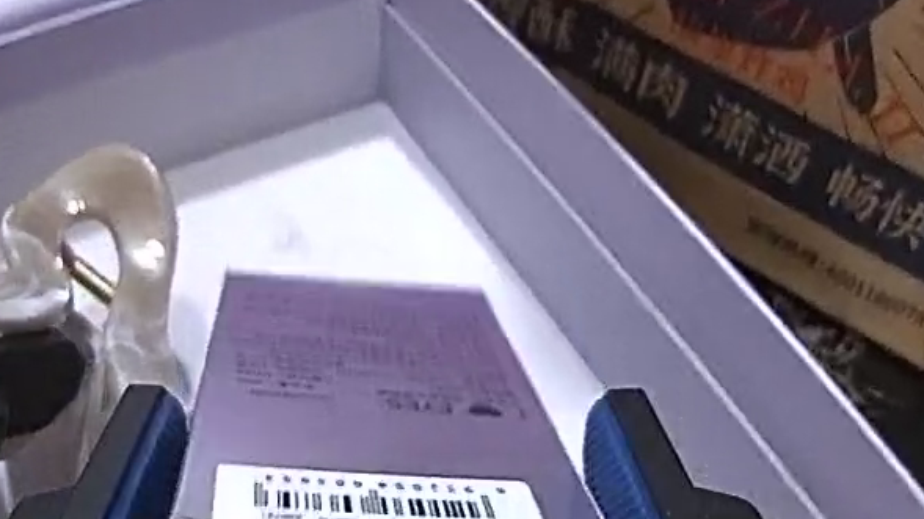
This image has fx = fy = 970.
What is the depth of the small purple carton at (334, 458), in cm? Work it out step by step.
Actual size ≈ 4.8 cm
Edges: (190, 449), (578, 475)
Apparent size = √((578 - 190)² + (475 - 449)²) = 389 px
Distance = focal length · actual size / apparent size = 970 · 4.8 / 389 = 12.0 cm
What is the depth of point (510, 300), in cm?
21.9
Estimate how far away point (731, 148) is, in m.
0.21
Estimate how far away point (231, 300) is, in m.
0.16
